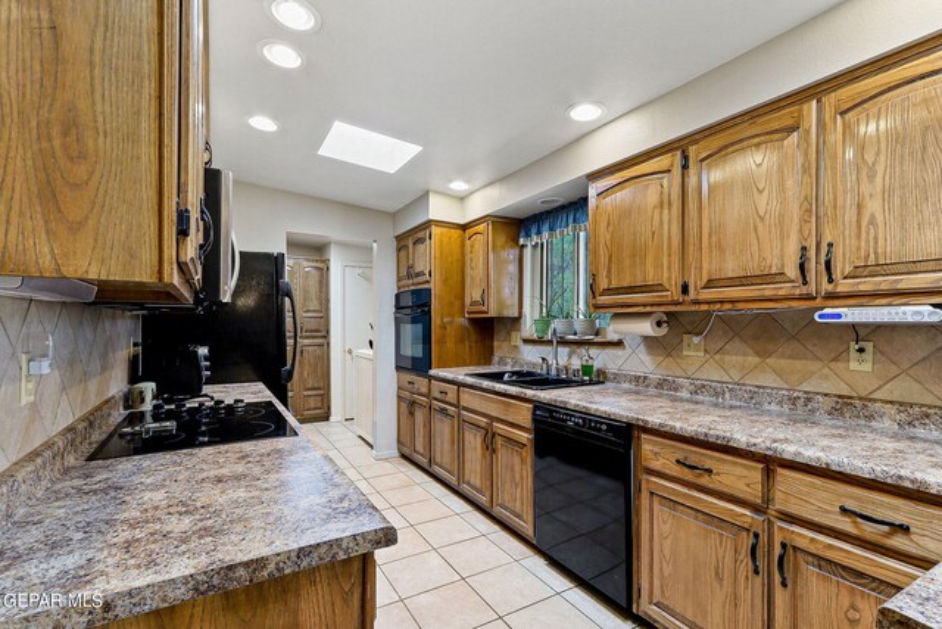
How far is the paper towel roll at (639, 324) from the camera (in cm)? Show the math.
Edge pixels: (609, 324), (669, 324)
Actual size ≈ 31.2 cm
Size in pixels = 669 - 609 = 60 px
Focal length ≈ 420 px
Depth = focal length * actual size / size in pixels = 420 * 31.2 / 60 = 218.4 cm
